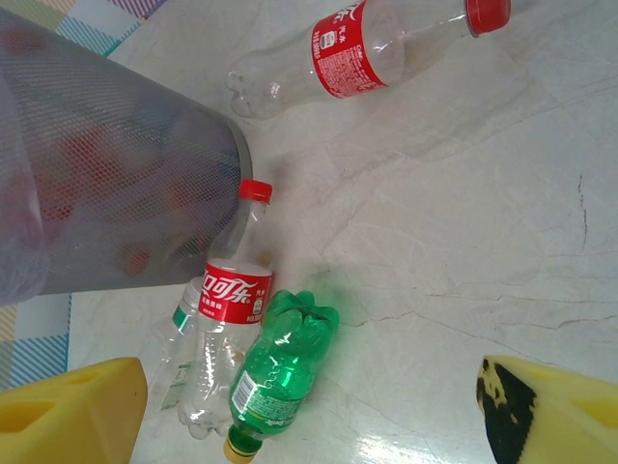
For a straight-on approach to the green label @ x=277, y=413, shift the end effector 2.3 cm left and 18.7 cm down.
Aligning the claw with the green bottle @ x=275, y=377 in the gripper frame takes 2.4 cm left and 15.6 cm down.
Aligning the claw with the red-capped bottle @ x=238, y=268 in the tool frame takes 6.2 cm left and 10.7 cm down.
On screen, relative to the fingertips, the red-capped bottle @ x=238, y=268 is higher.
